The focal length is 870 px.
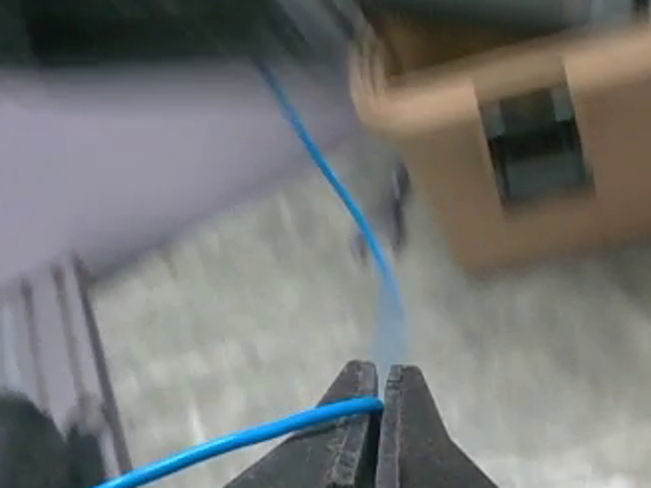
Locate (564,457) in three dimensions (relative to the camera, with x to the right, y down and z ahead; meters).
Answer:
(0.141, 0.125, 0.492)

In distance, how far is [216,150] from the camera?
76.3cm

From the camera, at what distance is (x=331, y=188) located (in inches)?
28.93

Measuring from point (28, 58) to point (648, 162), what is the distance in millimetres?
407

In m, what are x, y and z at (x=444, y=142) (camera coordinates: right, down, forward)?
(0.070, -0.058, 0.496)

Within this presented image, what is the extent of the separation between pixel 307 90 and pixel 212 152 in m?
0.098

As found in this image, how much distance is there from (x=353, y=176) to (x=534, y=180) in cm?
30.7

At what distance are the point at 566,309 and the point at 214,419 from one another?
254 millimetres

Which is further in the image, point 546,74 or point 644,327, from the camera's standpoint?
point 644,327

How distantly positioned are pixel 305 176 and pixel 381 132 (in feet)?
0.887

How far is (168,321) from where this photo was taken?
0.692 meters

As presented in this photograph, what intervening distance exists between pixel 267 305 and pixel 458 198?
19.4 centimetres

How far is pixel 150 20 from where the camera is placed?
204 mm

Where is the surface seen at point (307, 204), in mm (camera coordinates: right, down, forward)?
(-13, -33, 731)

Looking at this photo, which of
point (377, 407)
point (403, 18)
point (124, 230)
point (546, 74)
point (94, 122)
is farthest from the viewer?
point (124, 230)

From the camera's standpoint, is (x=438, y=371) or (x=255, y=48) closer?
(x=255, y=48)

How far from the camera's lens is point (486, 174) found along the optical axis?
0.521 metres

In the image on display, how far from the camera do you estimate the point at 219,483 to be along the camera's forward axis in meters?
0.568

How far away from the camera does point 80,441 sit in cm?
62.2

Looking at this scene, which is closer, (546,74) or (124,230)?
(546,74)

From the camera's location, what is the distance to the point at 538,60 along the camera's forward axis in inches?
18.35

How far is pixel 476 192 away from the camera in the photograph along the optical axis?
0.536 m

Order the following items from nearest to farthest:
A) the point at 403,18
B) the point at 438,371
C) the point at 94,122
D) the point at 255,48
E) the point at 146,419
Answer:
the point at 255,48 < the point at 403,18 < the point at 438,371 < the point at 146,419 < the point at 94,122
